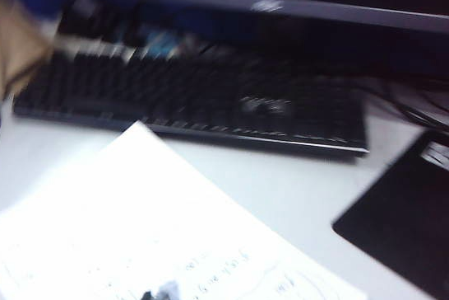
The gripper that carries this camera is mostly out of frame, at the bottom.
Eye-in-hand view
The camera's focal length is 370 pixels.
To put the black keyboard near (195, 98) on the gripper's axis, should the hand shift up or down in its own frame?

down

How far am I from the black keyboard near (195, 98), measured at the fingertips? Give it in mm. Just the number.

360

